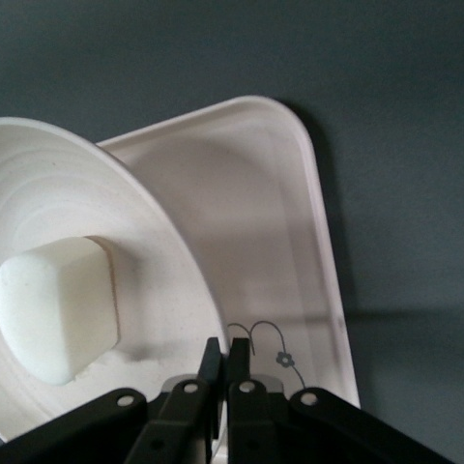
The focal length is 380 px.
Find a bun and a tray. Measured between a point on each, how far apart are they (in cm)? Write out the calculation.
Bun: at (57, 307), depth ≈ 17.0 cm
Tray: at (272, 233), depth ≈ 20.6 cm
Offset in the image plane ≈ 10.6 cm
Depth offset = 20.6 - 17.0 = 3.6 cm
Total distance = √(offset in the image plane² + depth offset²) = √(10.6² + 3.6²) = 11.2 cm
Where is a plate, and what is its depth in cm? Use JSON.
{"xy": [41, 185], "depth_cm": 18.1}
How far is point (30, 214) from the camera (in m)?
0.188
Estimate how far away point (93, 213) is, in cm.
18.4
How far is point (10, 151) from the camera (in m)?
0.170
